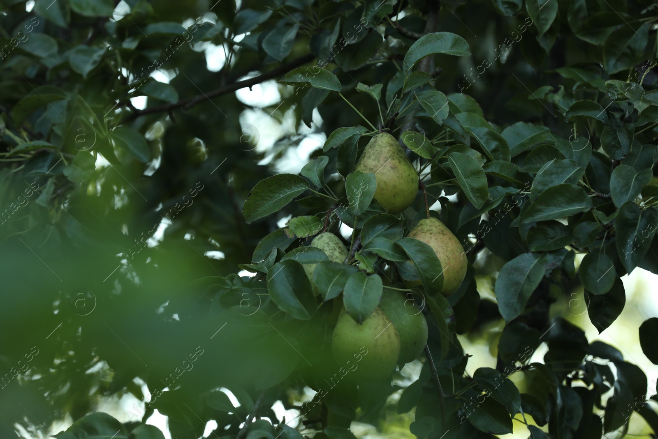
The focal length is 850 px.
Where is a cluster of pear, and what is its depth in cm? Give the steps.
Pixel: (395, 307)
Edges: (379, 379), (397, 141)
Size in the image = √((397 − 379)² + (379 − 141)²) = 239 px
Real size ≈ 22.5 cm
Depth = focal length × real size / size in the image = 850 × 22.5 / 239 = 80.0 cm
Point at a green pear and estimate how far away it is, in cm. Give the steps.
Pixel: (390, 172)
Edges: (374, 136), (404, 208)
Size in the image = √((404 − 374)² + (208 − 136)²) = 78 px
Real size ≈ 7.5 cm
Depth = focal length × real size / size in the image = 850 × 7.5 / 78 = 81.7 cm
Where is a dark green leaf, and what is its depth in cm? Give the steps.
Pixel: (436, 47)
Edges: (404, 55), (465, 40)
Size in the image = √((465 − 404)² + (55 − 40)²) = 63 px
Real size ≈ 6.1 cm
Depth = focal length × real size / size in the image = 850 × 6.1 / 63 = 82.3 cm
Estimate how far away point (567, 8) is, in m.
1.07
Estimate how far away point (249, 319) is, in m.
0.78
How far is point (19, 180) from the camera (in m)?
1.09
